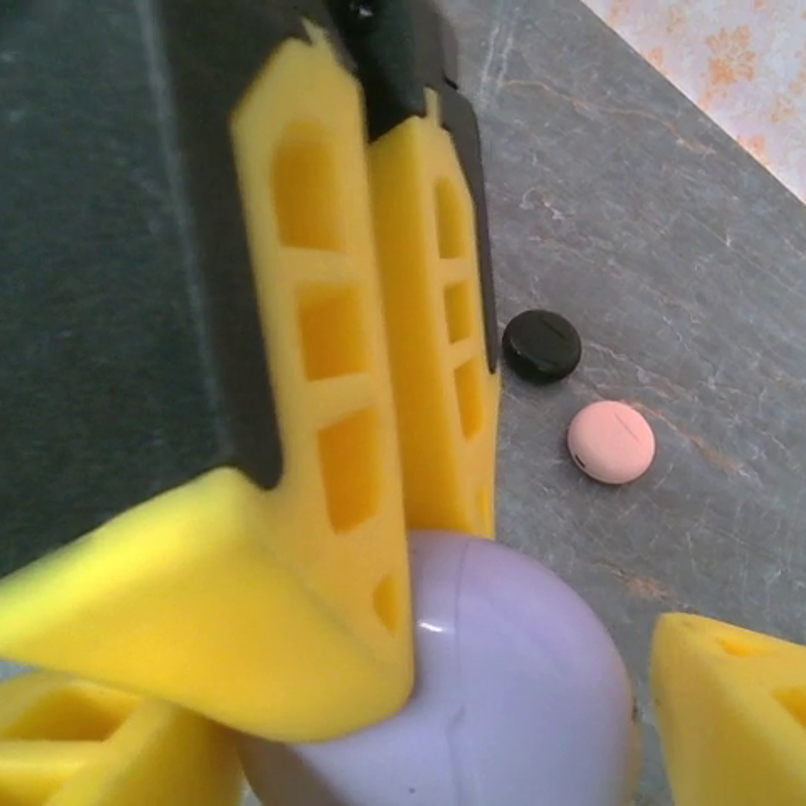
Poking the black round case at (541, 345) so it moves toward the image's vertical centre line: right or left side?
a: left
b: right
b: right
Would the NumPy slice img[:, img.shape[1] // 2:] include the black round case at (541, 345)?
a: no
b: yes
b: yes
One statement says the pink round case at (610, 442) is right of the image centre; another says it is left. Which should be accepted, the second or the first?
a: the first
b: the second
a: the first
